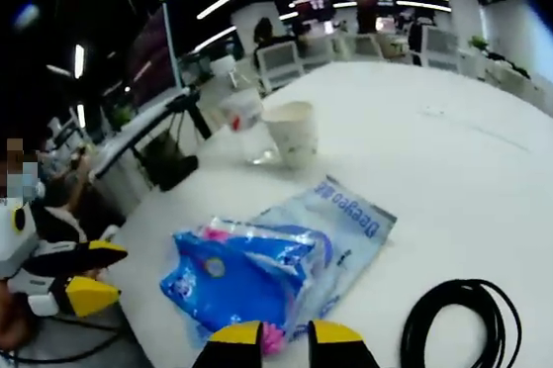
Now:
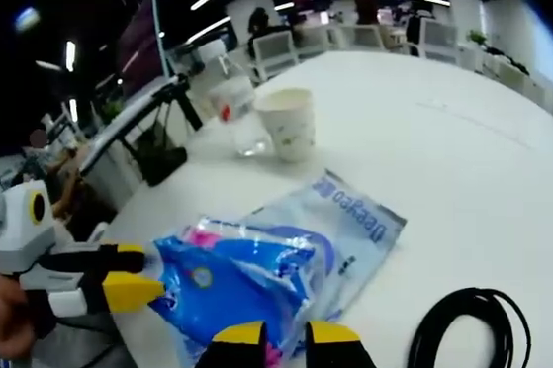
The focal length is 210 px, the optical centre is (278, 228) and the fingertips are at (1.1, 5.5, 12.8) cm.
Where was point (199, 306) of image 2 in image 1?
[211, 293]
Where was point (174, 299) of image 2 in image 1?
[188, 287]
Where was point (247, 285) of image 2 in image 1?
[256, 273]
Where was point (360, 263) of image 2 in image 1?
[356, 256]
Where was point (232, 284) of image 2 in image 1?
[242, 273]
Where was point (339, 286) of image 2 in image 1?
[337, 275]
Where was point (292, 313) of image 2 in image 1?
[295, 297]
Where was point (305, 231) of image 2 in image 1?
[307, 229]
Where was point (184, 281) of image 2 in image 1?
[198, 271]
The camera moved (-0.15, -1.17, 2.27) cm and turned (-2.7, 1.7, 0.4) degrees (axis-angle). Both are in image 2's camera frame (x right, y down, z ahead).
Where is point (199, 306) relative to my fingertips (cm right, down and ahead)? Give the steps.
Match in image 1: (211, 293)
Lens distortion: too large to triangulate
Depth ≈ 14.2 cm
Right of the camera ≈ -6.0 cm
Down from the camera ≈ 5.8 cm
Offset = (right, down, depth) − fingertips = (-6.0, 5.8, 14.2) − (1.1, 5.5, 12.8) = (-7.1, 0.3, 1.4) cm
Would closing now pinch that exact spot? no
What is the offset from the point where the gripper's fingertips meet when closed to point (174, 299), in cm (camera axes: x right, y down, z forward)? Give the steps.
Match in image 1: (188, 287)
Lens distortion: too large to triangulate
Depth ≈ 14.6 cm
Right of the camera ≈ -8.3 cm
Down from the camera ≈ 5.6 cm
Offset = (right, down, depth) − fingertips = (-8.3, 5.6, 14.6) − (1.1, 5.5, 12.8) = (-9.4, 0.1, 1.8) cm
Would closing now pinch that exact spot? no
